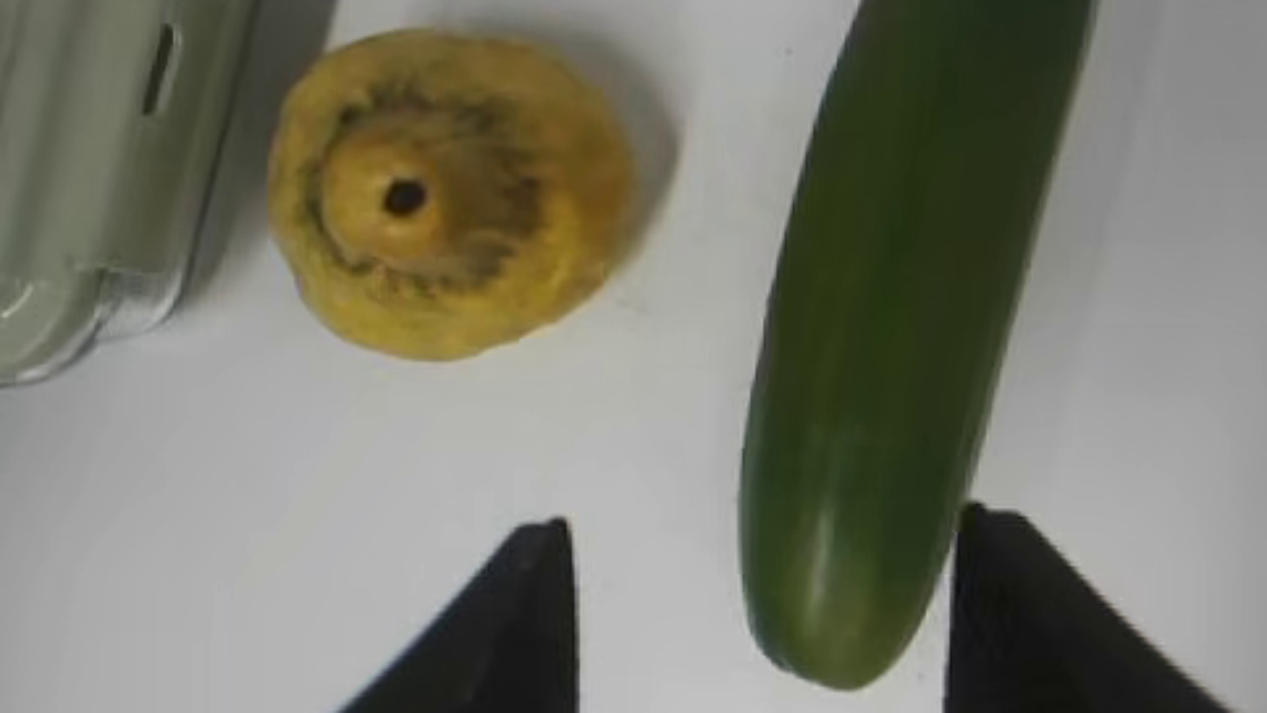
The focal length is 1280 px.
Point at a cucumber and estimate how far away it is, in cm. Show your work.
Location: (903, 234)
Edges: (790, 210), (1023, 272)
Span in the image = √((1023 - 790)² + (272 - 210)²) = 241 px
Physical span ≈ 4.8 cm
Distance = focal length · physical span / span in the image = 1280 · 4.8 / 241 = 25.5 cm
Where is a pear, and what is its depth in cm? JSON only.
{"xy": [447, 192], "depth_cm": 22.0}
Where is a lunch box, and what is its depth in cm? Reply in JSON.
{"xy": [59, 51], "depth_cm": 26.2}
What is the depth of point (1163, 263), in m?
0.27
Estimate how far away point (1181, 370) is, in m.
0.27
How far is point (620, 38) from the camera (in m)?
0.30
